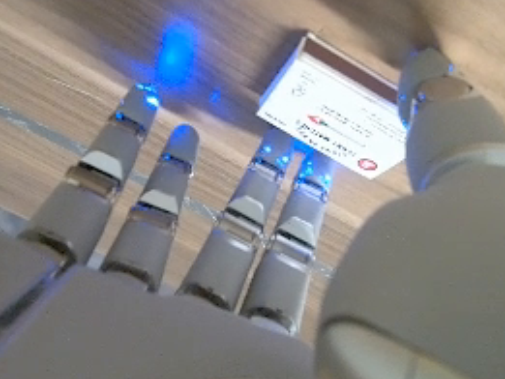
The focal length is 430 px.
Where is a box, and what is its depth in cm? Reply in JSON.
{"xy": [329, 101], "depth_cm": 14.5}
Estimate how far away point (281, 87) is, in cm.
14.8
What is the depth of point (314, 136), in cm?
16.3
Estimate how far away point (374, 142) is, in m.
0.155
